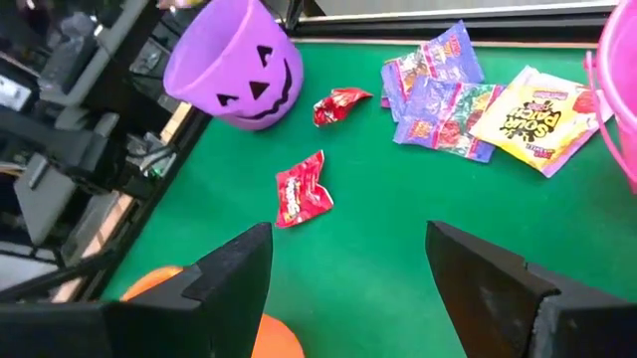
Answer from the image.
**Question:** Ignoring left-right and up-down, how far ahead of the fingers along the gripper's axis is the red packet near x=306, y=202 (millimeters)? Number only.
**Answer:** 239

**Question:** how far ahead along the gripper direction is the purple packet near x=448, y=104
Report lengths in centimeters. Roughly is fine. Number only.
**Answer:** 22

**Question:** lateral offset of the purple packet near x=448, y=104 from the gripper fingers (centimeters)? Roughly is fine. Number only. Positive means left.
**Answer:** -11

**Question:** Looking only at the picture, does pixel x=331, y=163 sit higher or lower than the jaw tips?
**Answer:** higher

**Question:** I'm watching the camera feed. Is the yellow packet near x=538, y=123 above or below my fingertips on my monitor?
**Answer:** above

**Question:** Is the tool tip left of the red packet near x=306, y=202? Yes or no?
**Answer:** no

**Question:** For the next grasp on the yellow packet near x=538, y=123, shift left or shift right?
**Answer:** right

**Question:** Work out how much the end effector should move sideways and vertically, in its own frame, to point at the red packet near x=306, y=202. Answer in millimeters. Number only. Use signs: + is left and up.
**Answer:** [31, -97]

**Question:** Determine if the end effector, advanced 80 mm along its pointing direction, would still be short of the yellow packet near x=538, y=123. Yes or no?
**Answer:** yes

